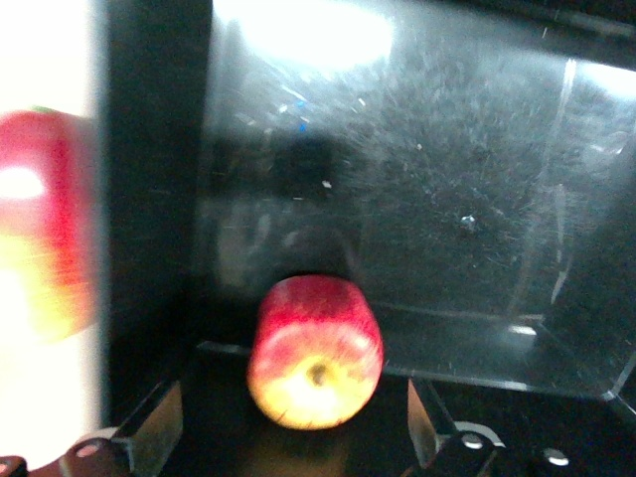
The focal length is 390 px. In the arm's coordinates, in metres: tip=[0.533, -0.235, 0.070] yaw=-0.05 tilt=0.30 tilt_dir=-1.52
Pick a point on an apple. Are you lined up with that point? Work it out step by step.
Apple: at (316, 358)
Going straight down, the gripper lands at: (297, 358)
Offset right in the picture ≈ 0.008 m
Offset up in the picture ≈ -0.001 m
Picture right, in the arm's axes = (cos(yaw), sin(yaw)) = (cos(-0.05), sin(-0.05)) = (0.999, -0.050)
Picture up, in the arm's axes = (-sin(yaw), cos(yaw)) = (0.050, 0.999)
Move = offset right × picture right + offset up × picture up = 0.008 × (0.999, -0.050) + (-0.001) × (0.050, 0.999) = (0.008, -0.001) m
Target = tip + move = (0.533, -0.235) + (0.008, -0.001) = (0.541, -0.236) m
Distance to move = √(0.008² + (-0.001)²) = 0.008 m
Lined up (within 0.02 m)? 0.008 < 0.02, so yes
